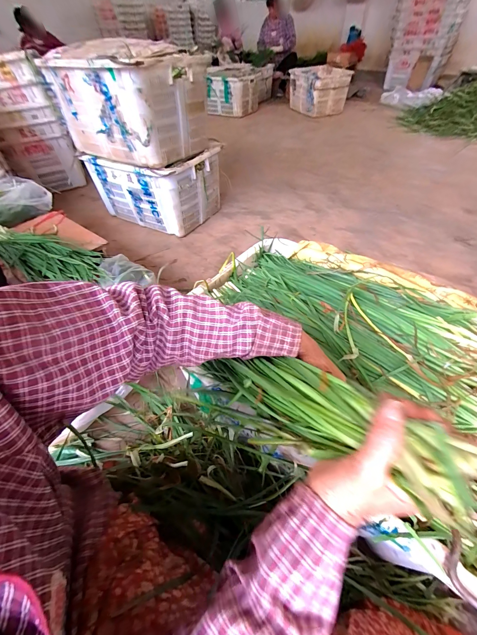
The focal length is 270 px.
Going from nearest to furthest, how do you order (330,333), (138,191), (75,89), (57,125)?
(330,333)
(75,89)
(138,191)
(57,125)

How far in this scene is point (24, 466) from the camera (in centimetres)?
22.4

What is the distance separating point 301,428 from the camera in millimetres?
284

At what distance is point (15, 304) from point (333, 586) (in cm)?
34.7

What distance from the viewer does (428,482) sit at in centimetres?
17.6

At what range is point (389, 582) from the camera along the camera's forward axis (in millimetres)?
551

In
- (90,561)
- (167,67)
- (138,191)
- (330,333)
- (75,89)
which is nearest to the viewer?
(90,561)

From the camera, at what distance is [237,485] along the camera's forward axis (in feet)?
1.796

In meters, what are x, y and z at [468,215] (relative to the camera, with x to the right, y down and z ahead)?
(1.290, -0.570, 1.492)

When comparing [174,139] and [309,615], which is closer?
[309,615]

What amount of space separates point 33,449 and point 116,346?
11.6cm

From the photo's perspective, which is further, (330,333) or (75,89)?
(75,89)

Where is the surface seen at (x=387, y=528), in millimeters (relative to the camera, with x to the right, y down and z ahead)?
(187, 265, 334)

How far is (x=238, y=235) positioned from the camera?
5.084 feet

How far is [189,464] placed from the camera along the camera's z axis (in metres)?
0.524

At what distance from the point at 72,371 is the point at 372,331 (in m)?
0.500

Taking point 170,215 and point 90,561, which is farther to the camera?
point 170,215

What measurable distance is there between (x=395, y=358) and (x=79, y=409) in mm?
482

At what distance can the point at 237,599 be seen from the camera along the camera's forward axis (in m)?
0.212

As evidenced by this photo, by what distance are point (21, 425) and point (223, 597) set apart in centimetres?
21.7

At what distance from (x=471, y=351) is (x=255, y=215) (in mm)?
1458

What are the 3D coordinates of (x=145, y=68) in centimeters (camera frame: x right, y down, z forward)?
(-29.9, -79.8, 85.2)

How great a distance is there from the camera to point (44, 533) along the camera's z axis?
25.1 cm
